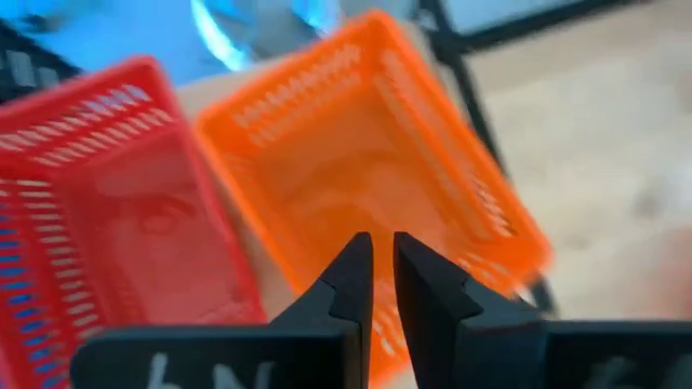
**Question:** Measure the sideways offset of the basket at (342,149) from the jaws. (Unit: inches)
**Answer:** left: 0.5

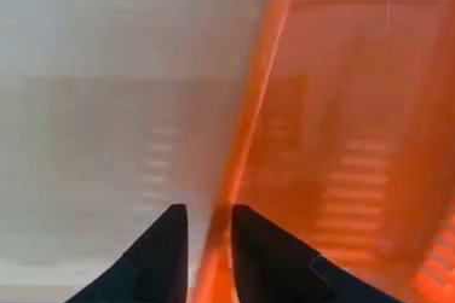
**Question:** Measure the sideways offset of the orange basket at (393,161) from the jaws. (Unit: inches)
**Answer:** right: 3.0

